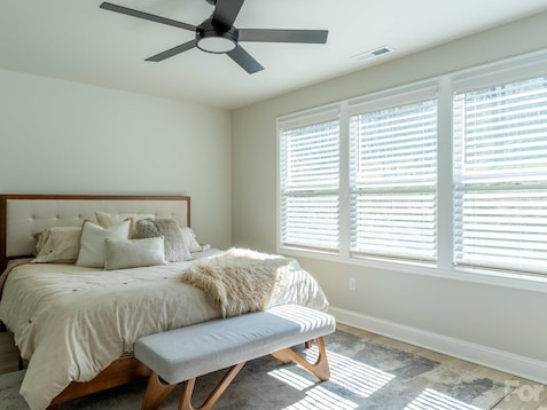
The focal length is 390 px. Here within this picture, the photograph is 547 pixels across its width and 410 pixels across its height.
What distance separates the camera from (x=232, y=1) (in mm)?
1973

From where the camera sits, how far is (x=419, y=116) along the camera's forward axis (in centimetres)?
339

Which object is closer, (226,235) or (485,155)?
(485,155)

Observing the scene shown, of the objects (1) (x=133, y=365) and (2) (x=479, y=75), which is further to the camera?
(2) (x=479, y=75)

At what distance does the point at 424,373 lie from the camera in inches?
109

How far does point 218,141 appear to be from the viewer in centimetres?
520

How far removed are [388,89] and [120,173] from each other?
2.97 metres

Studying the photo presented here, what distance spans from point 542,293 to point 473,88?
156 centimetres

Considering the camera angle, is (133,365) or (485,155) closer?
(133,365)

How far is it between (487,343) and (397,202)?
4.26 feet

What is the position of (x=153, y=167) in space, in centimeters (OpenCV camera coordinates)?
(-146, -45, 460)

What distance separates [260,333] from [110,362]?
2.75 feet

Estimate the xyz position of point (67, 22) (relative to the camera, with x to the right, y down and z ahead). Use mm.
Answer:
(-1459, -1292, 2651)

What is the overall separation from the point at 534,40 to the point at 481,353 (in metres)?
2.27

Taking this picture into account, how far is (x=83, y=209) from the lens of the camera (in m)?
3.91

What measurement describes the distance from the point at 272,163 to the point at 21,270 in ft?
9.38

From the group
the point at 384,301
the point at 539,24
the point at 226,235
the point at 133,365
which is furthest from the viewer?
the point at 226,235

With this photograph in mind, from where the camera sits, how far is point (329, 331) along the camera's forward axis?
261 centimetres

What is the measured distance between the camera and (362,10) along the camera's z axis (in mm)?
2605

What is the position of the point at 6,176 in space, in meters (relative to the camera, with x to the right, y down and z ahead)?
(-2.58, -0.27, 3.61)

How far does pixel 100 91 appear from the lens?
4.16 metres

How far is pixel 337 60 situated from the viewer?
350cm

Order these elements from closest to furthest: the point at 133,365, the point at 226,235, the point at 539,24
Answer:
1. the point at 133,365
2. the point at 539,24
3. the point at 226,235
